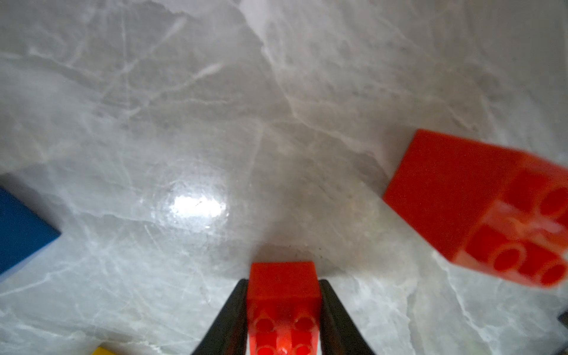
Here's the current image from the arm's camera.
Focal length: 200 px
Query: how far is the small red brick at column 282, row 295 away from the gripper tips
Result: 1.5 centimeters
